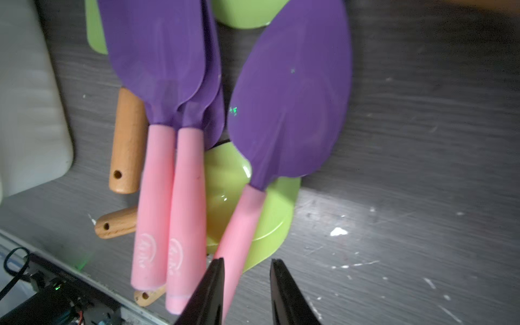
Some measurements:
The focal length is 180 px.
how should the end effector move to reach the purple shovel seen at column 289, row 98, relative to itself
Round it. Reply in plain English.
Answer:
To get to the purple shovel seen at column 289, row 98: 0.02 meters to the right, 0.07 meters up and 0.05 meters forward.
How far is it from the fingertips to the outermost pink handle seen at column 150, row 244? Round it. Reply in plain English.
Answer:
Close to 0.07 meters.
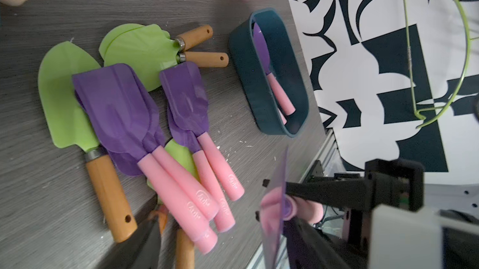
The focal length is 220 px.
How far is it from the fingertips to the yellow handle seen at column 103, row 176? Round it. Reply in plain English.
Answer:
Close to 0.16 meters.
